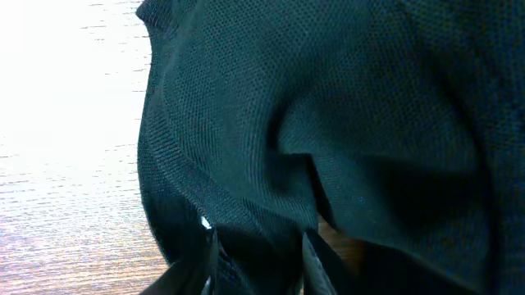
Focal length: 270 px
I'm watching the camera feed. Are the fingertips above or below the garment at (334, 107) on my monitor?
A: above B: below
B
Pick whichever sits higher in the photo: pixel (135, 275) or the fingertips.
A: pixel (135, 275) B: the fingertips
B
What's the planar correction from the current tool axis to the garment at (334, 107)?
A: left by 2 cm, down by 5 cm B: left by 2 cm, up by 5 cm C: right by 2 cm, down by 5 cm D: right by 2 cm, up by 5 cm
D
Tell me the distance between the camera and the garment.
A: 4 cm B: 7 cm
B
